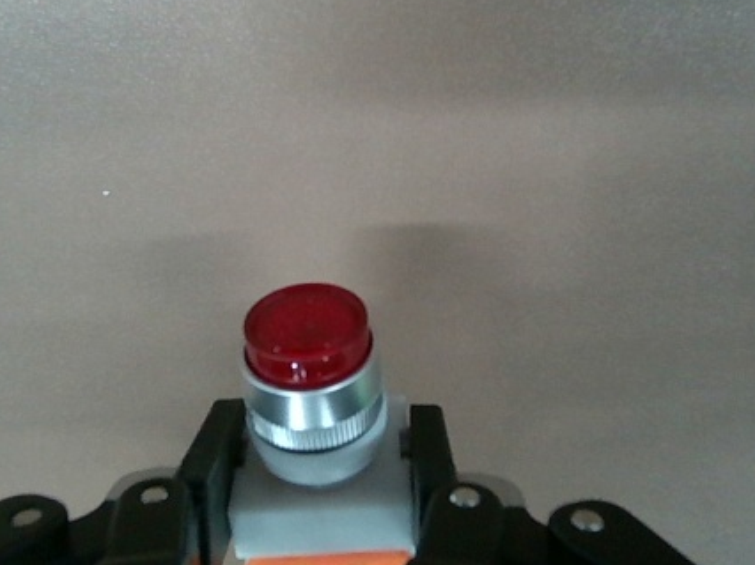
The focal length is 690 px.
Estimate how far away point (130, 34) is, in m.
0.174
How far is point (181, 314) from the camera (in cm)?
19.6
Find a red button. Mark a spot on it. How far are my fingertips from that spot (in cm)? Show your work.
Where the fingertips would meet: pixel (325, 465), depth ≈ 16.4 cm
Red button: pixel (305, 332), depth ≈ 12.7 cm
Forward = object depth - fingertip depth = 12.7 - 16.4 = -3.7 cm
Right of the fingertips ≈ -0.1 cm
Down from the fingertips ≈ -3.9 cm
Total distance = √(forward² + right² + down²) = √((-3.7)² + (-0.1)² + (-3.9)²) = 5.4 cm
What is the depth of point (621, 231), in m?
0.189
